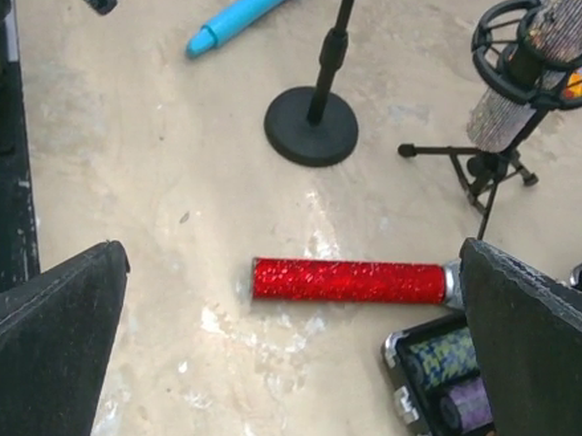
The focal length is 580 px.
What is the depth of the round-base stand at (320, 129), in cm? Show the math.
Actual span ≈ 10.9 cm
Opposite edges: (267, 112), (357, 142)
Apparent span = √((357 − 267)² + (142 − 112)²) = 95 px
Distance = focal length × actual span / apparent span = 580 × 10.9 / 95 = 66.5 cm
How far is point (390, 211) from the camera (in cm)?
63.1
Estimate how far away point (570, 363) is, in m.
0.090
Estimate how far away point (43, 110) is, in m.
0.627
